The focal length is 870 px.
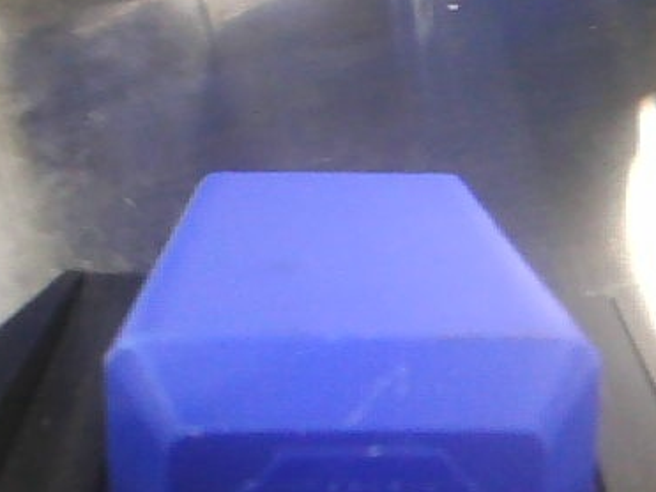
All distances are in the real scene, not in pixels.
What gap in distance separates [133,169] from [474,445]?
1.096ft

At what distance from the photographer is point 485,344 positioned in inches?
3.04

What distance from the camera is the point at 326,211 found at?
11.6 centimetres

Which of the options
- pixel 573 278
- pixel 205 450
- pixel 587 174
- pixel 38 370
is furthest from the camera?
pixel 587 174

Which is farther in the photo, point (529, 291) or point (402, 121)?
point (402, 121)

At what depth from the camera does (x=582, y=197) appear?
397 millimetres

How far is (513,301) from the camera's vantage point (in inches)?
3.37

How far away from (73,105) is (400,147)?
155mm

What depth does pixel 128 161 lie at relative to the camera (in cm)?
39.1

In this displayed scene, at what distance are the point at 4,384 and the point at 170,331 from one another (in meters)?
0.02

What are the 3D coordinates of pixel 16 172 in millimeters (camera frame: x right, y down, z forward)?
(-136, -32, 382)

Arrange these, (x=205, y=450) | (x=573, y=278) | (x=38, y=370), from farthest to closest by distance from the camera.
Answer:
(x=573, y=278) > (x=38, y=370) > (x=205, y=450)

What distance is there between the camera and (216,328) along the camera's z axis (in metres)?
0.08

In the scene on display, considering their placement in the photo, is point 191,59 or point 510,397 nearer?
point 510,397

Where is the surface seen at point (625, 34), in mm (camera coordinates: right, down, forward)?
(161, -114, 466)

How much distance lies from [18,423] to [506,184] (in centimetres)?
33.5

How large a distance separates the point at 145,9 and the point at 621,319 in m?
0.39

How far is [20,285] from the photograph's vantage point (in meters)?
0.35

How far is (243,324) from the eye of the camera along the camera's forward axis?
0.08 metres

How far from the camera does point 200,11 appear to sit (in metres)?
0.45

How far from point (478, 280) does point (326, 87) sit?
0.35m

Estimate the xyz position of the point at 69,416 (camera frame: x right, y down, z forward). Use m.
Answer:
(-0.025, 0.017, 0.088)

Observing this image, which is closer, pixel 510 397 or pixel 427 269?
pixel 510 397
